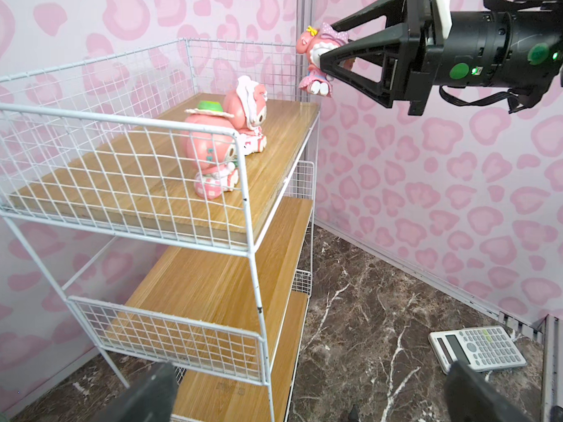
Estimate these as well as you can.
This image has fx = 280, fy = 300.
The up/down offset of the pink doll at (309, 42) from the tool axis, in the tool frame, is 4.2 in up.
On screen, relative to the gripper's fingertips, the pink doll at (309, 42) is higher.
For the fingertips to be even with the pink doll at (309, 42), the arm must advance 10.2 in.
